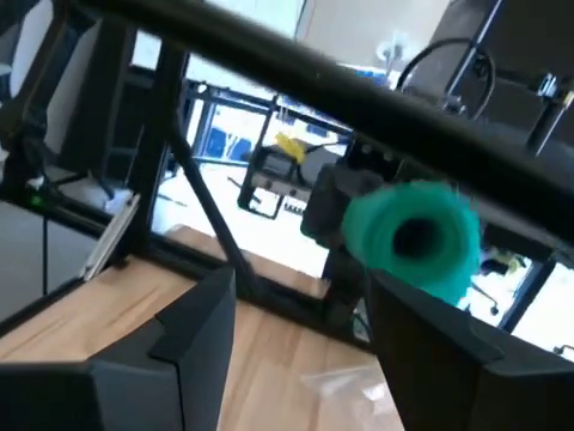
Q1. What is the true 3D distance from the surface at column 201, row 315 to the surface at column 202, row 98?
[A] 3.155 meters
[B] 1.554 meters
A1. [A] 3.155 meters

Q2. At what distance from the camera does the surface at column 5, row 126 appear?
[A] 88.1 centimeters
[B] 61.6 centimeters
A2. [B] 61.6 centimeters

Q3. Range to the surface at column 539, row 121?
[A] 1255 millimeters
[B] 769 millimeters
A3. [A] 1255 millimeters

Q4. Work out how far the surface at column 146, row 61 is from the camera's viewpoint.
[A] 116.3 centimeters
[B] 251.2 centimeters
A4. [B] 251.2 centimeters

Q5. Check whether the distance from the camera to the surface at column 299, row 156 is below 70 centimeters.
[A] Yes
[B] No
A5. [A] Yes

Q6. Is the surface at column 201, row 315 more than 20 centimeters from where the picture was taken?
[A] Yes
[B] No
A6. [B] No

